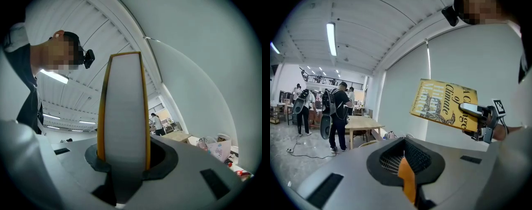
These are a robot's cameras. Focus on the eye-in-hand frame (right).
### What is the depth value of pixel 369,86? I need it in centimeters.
About 323.4 centimeters from the camera.

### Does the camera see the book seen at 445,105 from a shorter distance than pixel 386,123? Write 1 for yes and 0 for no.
1

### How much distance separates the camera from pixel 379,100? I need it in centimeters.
Approximately 210.8 centimeters.

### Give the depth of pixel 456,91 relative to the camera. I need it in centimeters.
19.9 centimeters from the camera.

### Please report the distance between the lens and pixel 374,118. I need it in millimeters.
Its depth is about 2087 millimeters.

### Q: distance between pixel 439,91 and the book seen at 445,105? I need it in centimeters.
Around 6.1 centimeters, point to point.

